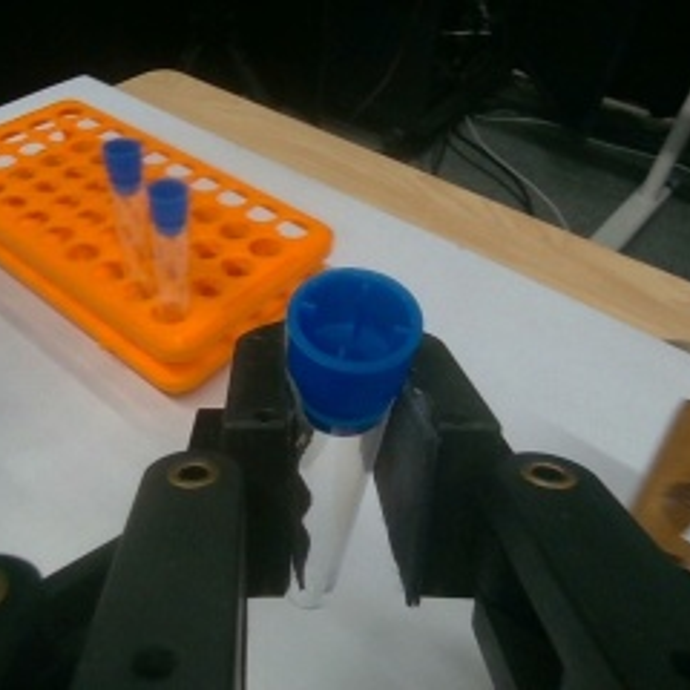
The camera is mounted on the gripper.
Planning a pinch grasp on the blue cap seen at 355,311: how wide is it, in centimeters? 1.6
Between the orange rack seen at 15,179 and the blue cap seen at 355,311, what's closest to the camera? blue cap
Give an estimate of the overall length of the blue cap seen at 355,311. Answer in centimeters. 2.3
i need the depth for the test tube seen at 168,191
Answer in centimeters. 24.2
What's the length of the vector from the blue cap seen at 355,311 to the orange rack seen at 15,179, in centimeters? 34.9
